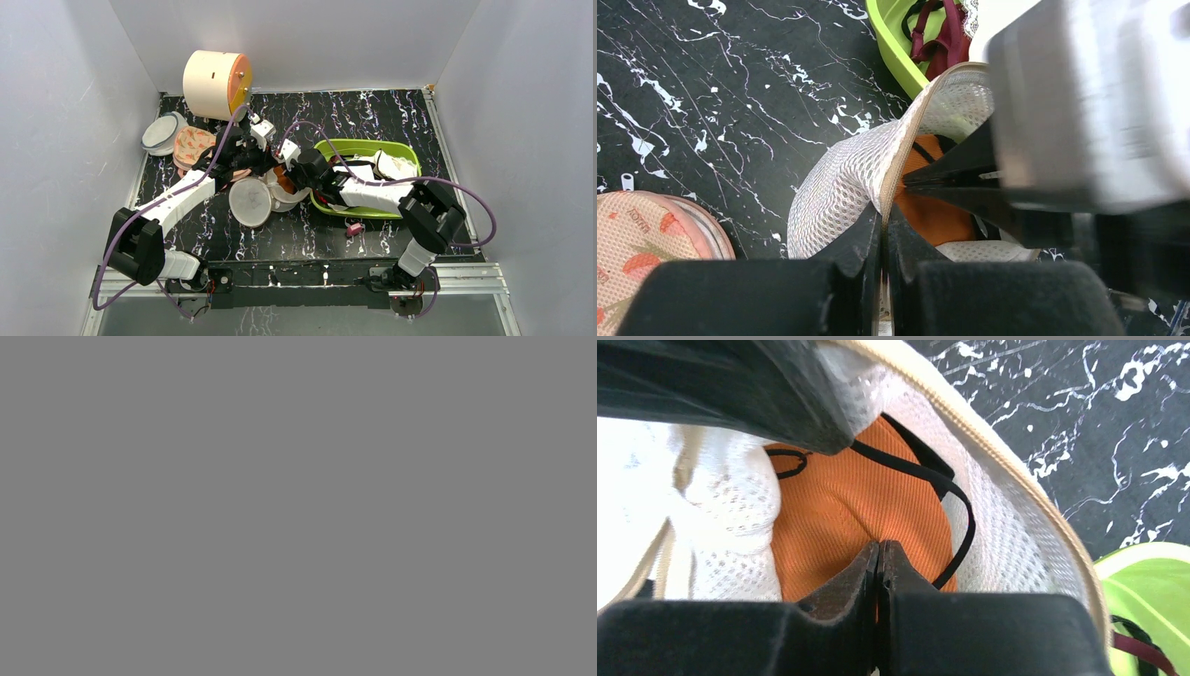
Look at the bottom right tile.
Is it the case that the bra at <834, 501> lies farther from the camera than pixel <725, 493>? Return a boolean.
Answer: true
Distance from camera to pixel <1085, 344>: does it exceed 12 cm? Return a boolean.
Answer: true
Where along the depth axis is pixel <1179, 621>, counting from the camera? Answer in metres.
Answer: Approximately 0.216 m.
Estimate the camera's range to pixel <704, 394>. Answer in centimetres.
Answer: The camera is 6.3 cm from pixel <704, 394>.
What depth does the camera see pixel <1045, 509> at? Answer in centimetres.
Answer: I'd estimate 7.0 cm.
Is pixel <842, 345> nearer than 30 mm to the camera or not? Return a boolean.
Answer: false
